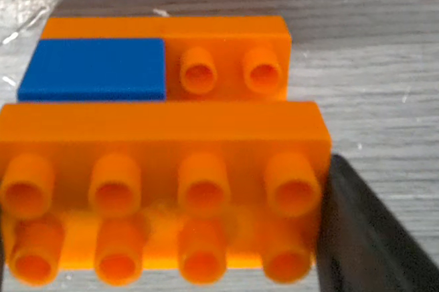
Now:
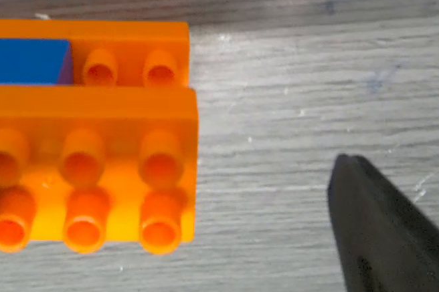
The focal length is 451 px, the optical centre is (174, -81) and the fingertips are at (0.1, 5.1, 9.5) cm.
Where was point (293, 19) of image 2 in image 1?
[423, 26]
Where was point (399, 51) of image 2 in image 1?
out of view
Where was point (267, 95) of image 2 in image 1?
[384, 102]
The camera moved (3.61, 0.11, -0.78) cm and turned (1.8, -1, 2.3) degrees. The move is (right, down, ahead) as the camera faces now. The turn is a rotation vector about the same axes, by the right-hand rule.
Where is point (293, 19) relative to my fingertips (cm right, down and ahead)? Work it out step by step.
In image 1: (423, 26)
Lens distortion: small
Without the rotation = (423, 26) rotated by (-1.8, 1, -2.3) degrees = (440, 32)
Shift in x = 440 - 293 = 147 px
Pixels from centre = 440 - 174 = 266 px
Depth = (focal length * move right - pixels from centre * move ahead) / shift = (451 * 3.61 - 266 * (-0.78)) / 147 = (1628.11 - (-207.48)) / 147 = 1835.59 / 147 = 12.5 cm
Right of the camera ≈ 3.3 cm
Down from the camera ≈ 2.6 cm
Offset = (right, down, depth) - fingertips = (3.3, 2.6, 12.5) - (0.1, 5.1, 9.5) = (3.2, -2.5, 3.0) cm
Between the fingers? no
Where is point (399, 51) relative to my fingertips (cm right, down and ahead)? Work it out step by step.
In image 1: out of view, so can't triangulate
Estimated depth ≈ 12.6 cm
Right of the camera ≈ 6.3 cm
Down from the camera ≈ 3.5 cm
Offset = (right, down, depth) - fingertips = (6.3, 3.5, 12.6) - (0.1, 5.1, 9.5) = (6.2, -1.6, 3.1) cm
Between the fingers? no
